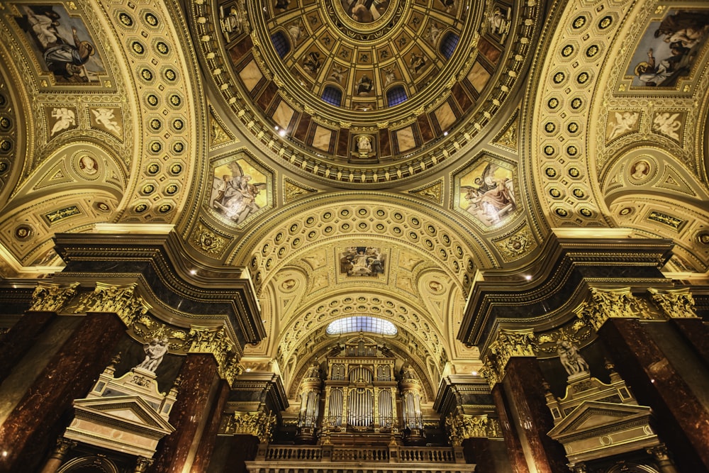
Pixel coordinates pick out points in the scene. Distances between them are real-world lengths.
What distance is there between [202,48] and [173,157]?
12.3 ft

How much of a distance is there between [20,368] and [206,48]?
10.4m

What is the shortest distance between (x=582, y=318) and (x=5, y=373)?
44.2 feet

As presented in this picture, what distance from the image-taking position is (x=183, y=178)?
12594 mm

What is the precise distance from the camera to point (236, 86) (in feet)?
44.2

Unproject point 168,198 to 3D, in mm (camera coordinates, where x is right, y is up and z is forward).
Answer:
(-6312, 1274, 12367)

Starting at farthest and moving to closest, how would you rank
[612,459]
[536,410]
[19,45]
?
1. [19,45]
2. [536,410]
3. [612,459]

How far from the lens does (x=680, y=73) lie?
10.9 metres

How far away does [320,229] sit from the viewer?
1585 centimetres

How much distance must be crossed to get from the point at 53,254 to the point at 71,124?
4.88 metres

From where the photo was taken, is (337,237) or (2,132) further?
(337,237)

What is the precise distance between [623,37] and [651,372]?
919 cm

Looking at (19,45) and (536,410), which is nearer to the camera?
(536,410)

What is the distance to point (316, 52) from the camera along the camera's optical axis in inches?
668

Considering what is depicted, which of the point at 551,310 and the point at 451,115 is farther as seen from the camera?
the point at 451,115

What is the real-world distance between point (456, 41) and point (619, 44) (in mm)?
6123

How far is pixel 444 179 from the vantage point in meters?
14.4

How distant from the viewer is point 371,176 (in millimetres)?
15219

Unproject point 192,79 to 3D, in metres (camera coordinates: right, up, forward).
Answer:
(-5.34, 5.16, 12.02)

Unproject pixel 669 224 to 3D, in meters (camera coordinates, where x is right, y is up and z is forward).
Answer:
(11.23, 0.43, 12.99)

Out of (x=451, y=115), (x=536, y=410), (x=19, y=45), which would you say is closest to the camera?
(x=536, y=410)

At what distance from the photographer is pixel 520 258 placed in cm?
1241

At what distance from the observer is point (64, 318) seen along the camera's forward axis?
29.1ft
